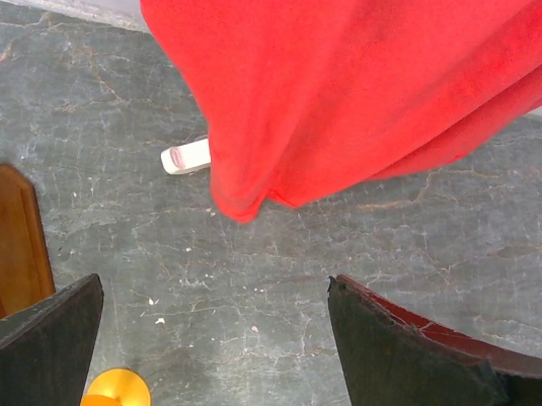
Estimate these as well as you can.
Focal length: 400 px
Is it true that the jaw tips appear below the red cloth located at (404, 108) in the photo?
Yes.
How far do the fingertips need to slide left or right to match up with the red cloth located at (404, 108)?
Taken left-right from the claw, the red cloth located at (404, 108) is located 12.9 cm right.
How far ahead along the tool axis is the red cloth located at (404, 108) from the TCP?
In the pointing direction, the distance still to close between the jaws and the red cloth located at (404, 108) is 15.7 cm.
